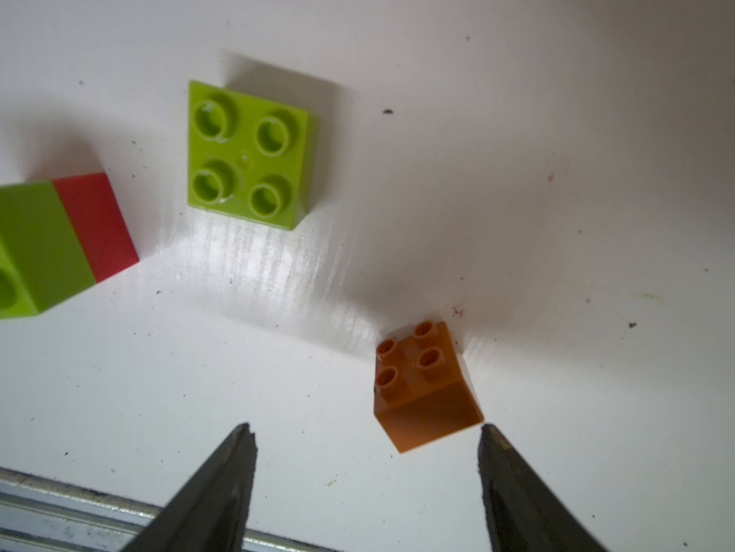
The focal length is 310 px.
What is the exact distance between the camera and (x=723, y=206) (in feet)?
0.37

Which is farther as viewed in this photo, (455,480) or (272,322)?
(455,480)

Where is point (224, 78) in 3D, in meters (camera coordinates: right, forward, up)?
(-0.045, 0.095, 0.058)

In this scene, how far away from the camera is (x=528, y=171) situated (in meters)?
0.11

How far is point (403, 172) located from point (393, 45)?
0.115ft

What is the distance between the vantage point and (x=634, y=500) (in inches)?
6.51

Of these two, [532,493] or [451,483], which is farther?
[451,483]

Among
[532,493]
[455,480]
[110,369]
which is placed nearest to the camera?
[532,493]

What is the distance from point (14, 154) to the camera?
102mm

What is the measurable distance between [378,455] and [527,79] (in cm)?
15.6

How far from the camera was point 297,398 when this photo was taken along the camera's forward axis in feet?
0.46

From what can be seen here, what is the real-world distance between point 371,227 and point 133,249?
0.09 metres

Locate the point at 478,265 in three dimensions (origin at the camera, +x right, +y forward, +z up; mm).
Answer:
(43, 119, 4)

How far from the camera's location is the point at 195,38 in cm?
9.2

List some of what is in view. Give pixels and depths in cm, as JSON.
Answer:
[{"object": "orange lego brick", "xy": [426, 387], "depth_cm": 9.9}]

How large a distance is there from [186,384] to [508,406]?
0.14 meters

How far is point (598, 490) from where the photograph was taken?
0.533 ft

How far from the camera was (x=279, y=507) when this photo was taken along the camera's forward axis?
164 millimetres
